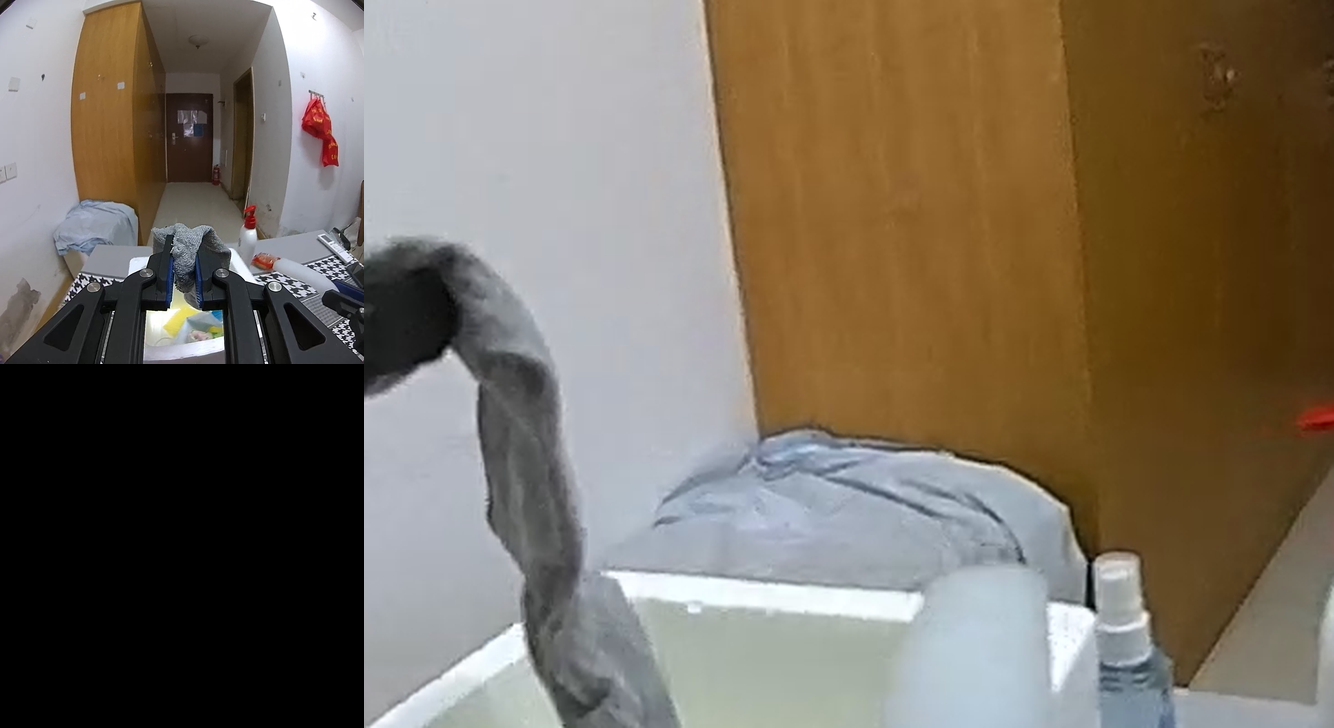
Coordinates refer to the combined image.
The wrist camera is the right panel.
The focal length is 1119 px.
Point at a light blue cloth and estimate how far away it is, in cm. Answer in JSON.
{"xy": [843, 489], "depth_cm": 160.0}
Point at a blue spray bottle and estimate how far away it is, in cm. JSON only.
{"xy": [1134, 727], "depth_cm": 43.9}
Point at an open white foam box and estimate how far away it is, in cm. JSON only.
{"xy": [443, 727], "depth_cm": 28.5}
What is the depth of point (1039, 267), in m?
1.478
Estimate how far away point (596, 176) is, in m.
1.452
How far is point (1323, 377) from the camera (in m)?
2.896
